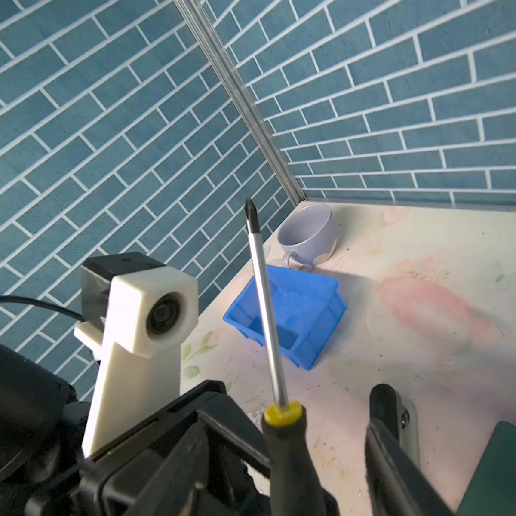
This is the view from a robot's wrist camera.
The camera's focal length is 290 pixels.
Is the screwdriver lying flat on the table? No, it isn't.
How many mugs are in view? One mug.
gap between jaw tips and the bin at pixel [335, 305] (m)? 0.382
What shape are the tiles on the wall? The wall tiles are rectangular.
